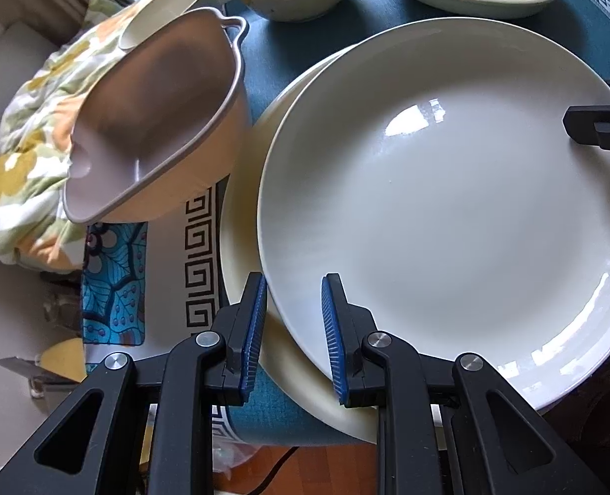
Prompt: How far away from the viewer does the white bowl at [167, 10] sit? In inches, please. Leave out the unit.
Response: 8.9

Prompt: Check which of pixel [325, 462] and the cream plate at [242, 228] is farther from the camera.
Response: pixel [325, 462]

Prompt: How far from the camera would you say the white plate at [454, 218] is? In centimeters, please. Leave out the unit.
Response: 12.6

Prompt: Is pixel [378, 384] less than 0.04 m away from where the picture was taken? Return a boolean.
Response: false

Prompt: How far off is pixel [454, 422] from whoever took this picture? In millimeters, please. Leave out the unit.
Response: 64

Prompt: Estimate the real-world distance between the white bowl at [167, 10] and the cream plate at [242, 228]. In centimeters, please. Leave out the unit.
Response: 28.1

